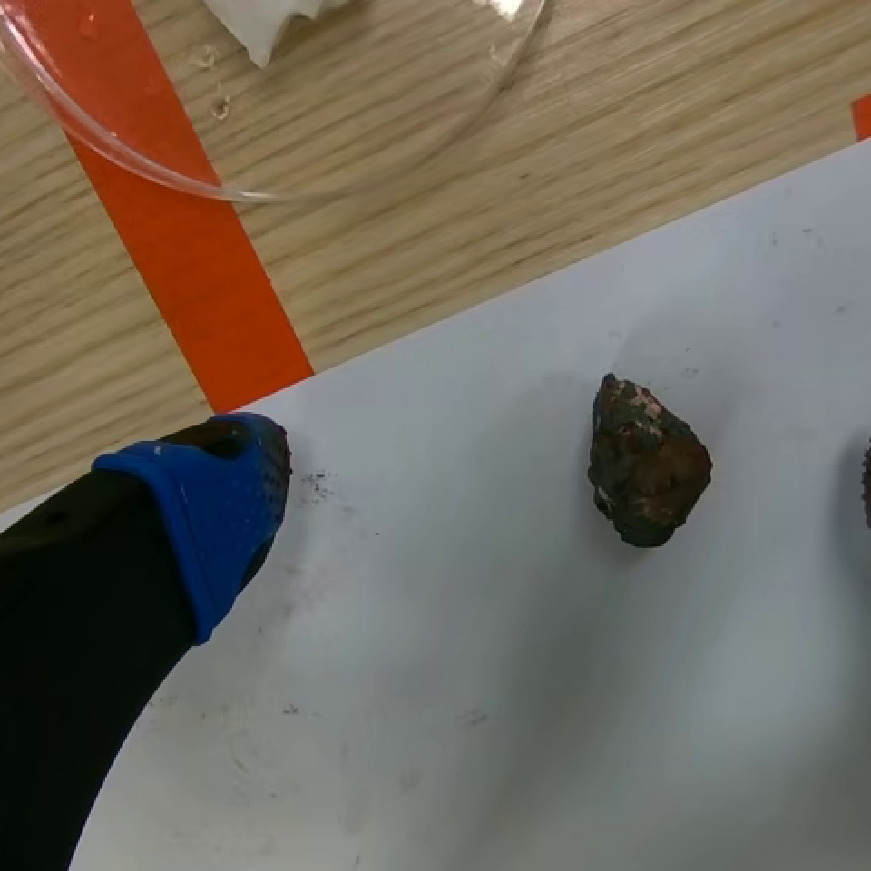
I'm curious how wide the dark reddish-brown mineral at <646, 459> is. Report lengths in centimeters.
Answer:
2 cm
